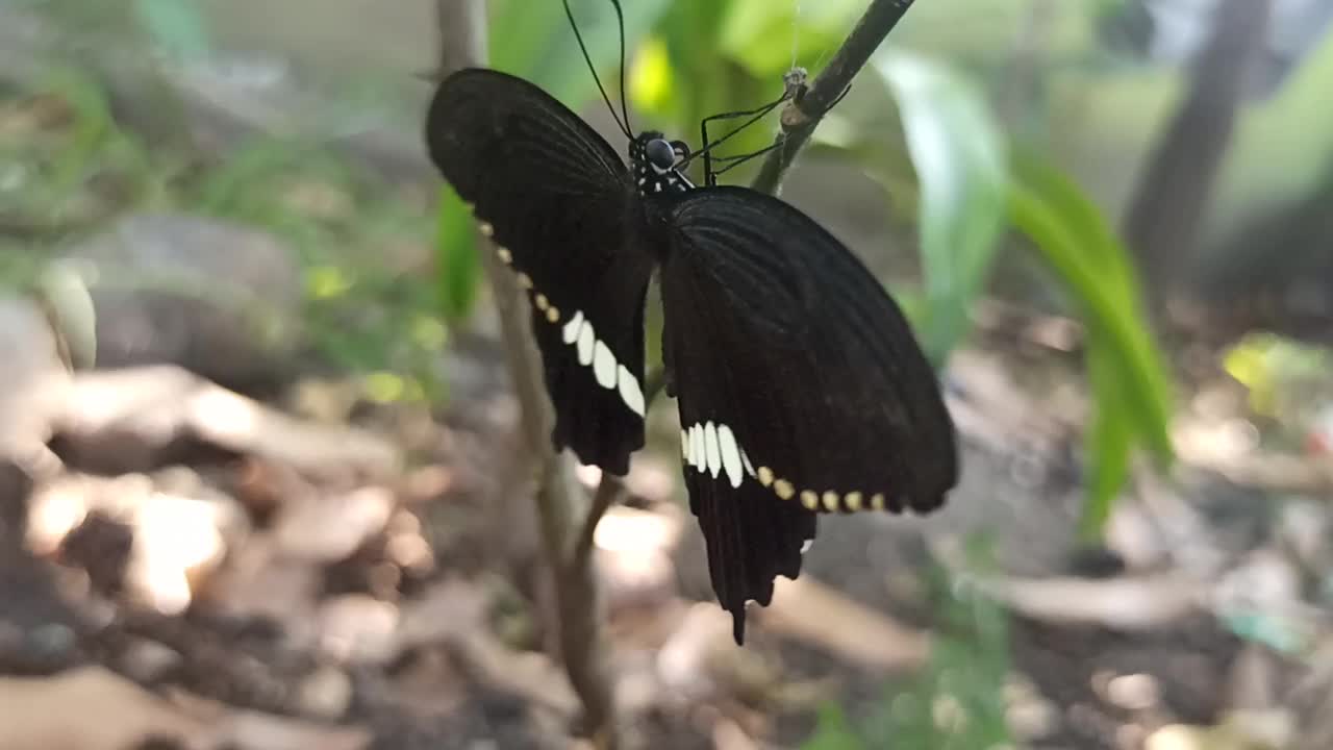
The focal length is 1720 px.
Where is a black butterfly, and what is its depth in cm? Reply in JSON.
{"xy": [727, 333], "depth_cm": 23.7}
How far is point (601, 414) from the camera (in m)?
0.264
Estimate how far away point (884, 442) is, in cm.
23.0
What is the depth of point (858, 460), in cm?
23.1
